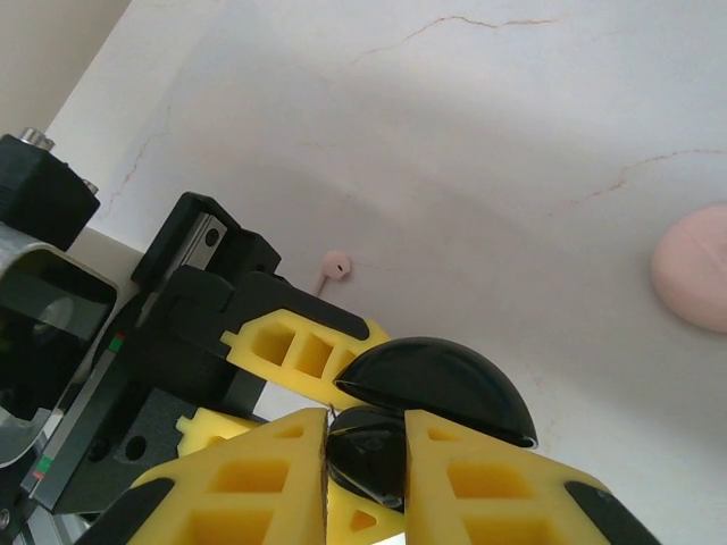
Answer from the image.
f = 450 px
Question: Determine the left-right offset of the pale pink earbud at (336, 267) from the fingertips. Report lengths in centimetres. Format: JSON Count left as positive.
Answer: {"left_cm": 1.7}

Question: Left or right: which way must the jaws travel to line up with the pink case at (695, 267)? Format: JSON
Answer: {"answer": "right"}

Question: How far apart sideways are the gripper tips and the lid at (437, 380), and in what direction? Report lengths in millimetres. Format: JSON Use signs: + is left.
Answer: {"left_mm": -15}

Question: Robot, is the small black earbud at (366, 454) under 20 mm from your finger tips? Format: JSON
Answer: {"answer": true}

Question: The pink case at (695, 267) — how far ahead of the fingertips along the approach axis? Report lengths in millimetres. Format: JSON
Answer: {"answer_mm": 80}

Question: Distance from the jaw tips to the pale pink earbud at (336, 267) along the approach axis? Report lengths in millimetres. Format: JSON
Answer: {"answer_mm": 159}

